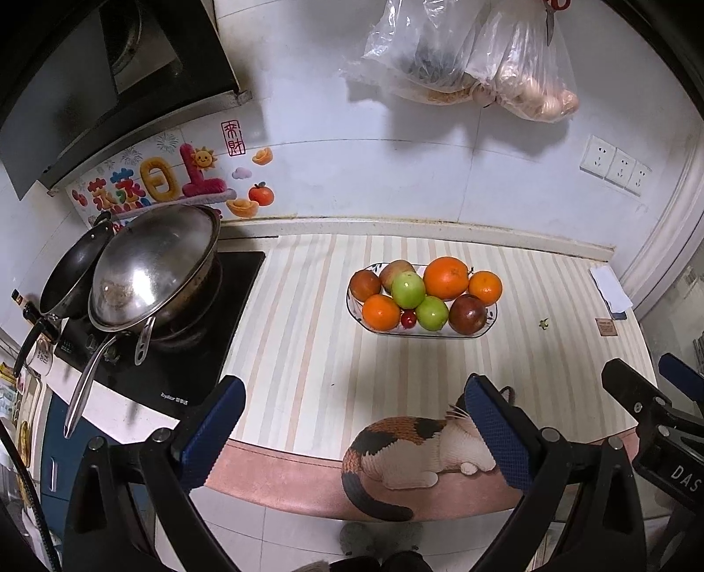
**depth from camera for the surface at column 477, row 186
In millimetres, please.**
493

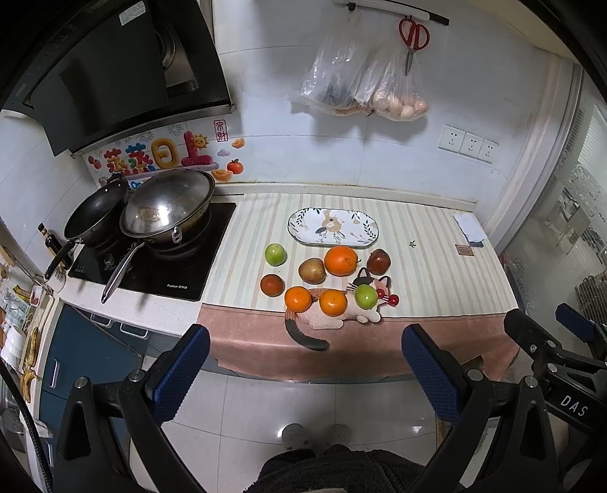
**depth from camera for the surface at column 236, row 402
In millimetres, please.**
1042

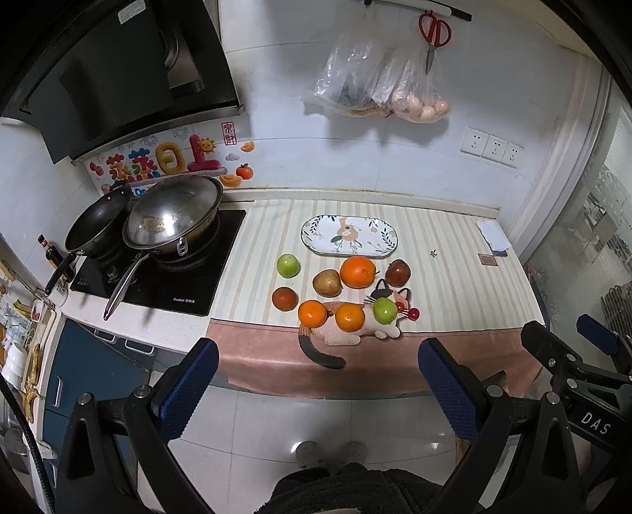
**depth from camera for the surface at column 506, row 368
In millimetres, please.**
527

